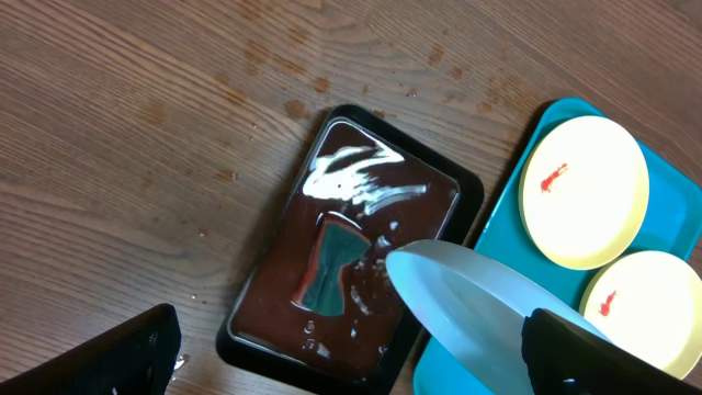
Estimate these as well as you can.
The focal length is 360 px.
Prompt: Is the dark tray seen at (283, 263) more remote from the camera than the spot at (543, 214)? Return a boolean.
Response: false

Prompt: I'd like the distance from the camera to the turquoise tray seen at (496, 237). Give it in mm. No need to be exact.
Response: 425 mm or so.

Prompt: Depth reading at the wooden table seen at (131, 131)? Give it in mm. No need to be exact.
Response: Approximately 327 mm.

Prompt: how much further back is the spot at (520, 255) compared to the spot at (19, 239)
Give it in mm. No need to be exact.
Response: Something like 123 mm.

Prompt: Is the spot at (133, 244) less than 130 mm out from the lens? Return a boolean.
Response: false

Prompt: Report the point-to-point distance between the spot at (683, 296) and the spot at (543, 214). Give it in mm. No need to be exact.
Response: Approximately 254 mm.

Prompt: Between the turquoise tray seen at (496, 237) and the spot at (133, 244), how far is it? Give it in mm. No need to be exact.
Response: Roughly 390 mm in a straight line.

